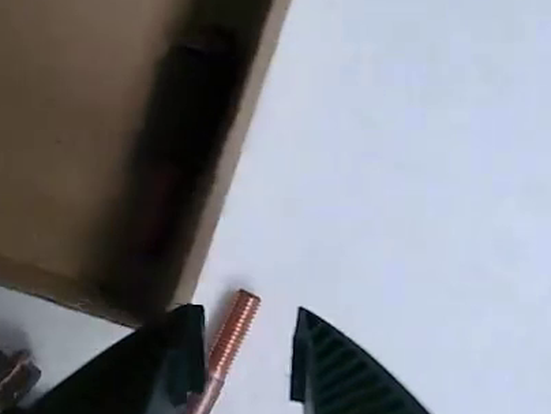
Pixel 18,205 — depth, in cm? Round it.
19 cm
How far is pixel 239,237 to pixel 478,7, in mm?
111 mm
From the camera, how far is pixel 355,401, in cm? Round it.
10 cm
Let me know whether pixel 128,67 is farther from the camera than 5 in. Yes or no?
Yes
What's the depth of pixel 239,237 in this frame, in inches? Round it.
8 in
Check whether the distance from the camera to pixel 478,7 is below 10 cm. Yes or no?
No
